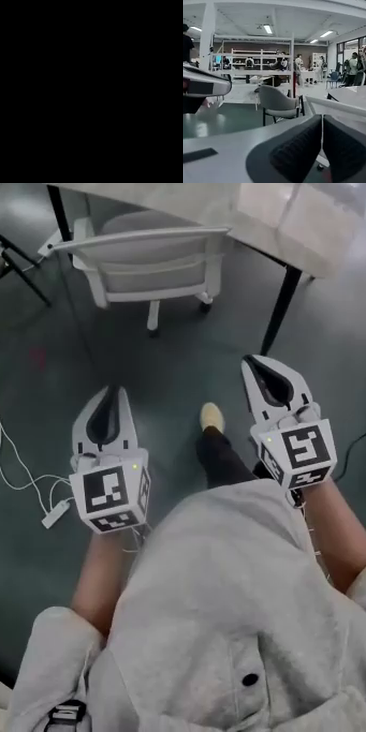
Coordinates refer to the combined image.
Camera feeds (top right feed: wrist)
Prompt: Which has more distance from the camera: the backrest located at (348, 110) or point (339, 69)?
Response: The more distant is point (339, 69).

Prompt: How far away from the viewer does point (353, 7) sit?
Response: That's 7.1 feet.

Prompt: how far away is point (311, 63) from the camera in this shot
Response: 17.6 feet or so.

